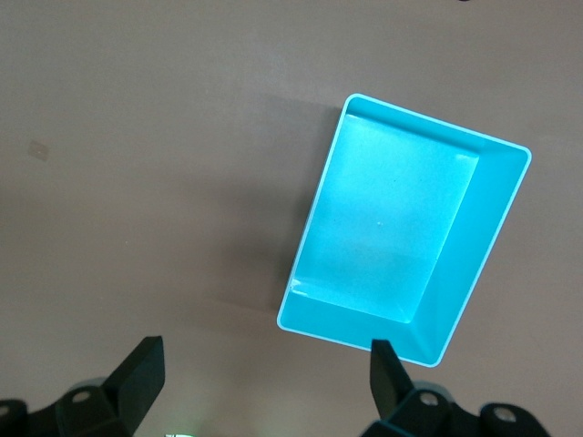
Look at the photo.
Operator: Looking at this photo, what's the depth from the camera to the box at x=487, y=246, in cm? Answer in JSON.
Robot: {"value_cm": 46.4}
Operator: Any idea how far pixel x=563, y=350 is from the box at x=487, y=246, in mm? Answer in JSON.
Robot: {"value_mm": 324}
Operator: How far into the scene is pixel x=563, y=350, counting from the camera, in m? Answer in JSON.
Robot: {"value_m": 0.610}
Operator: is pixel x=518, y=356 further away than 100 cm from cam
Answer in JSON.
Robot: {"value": false}
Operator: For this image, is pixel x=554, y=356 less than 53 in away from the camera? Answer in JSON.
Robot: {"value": true}
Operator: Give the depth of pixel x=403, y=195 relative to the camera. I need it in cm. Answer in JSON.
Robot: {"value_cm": 54.3}
